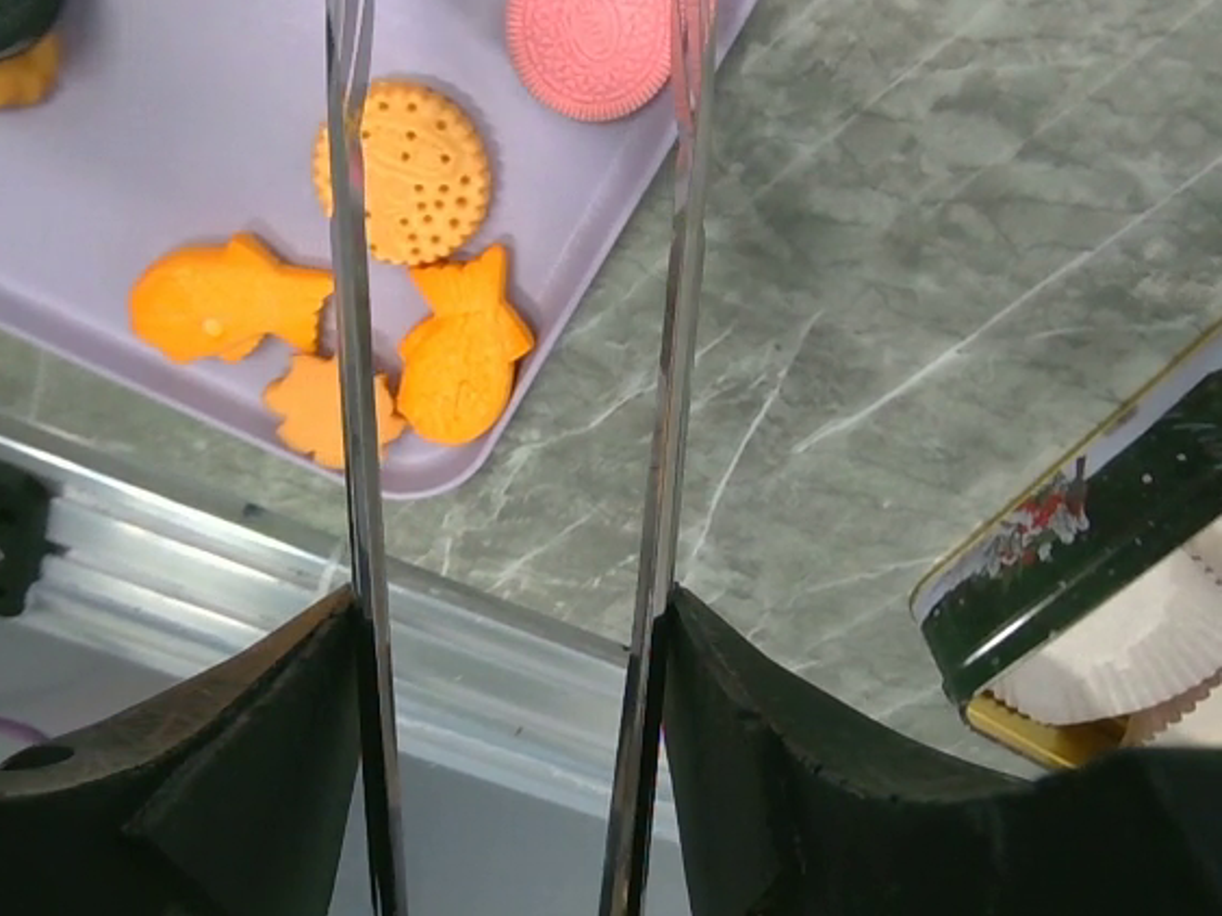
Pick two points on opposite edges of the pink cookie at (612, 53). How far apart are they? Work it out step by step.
True size ≈ 4.0 cm
Edge pixels: (511, 53), (671, 53)
Size in the image = 671 - 511 = 160 px
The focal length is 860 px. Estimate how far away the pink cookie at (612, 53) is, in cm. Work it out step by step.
Distance = focal length * true size / size in the image = 860 * 4.0 / 160 = 21.5 cm
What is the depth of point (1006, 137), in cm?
22.6
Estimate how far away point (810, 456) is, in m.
0.285
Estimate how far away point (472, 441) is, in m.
0.278
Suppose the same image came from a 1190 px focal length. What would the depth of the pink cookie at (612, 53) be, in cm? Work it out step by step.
Distance = focal length * true size / size in the image = 1190 * 4.0 / 160 = 29.8 cm
